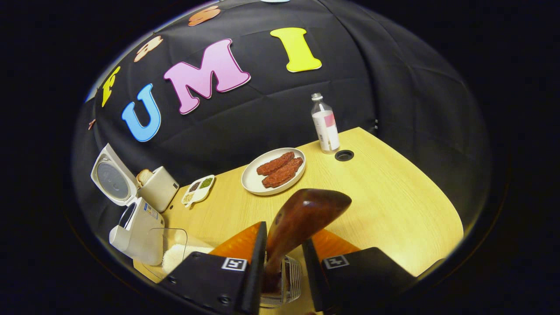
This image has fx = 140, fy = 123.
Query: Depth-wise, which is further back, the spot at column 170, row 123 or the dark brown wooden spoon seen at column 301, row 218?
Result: The spot at column 170, row 123
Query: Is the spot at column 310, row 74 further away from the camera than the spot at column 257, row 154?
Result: No
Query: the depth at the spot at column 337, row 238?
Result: About 3.8 in
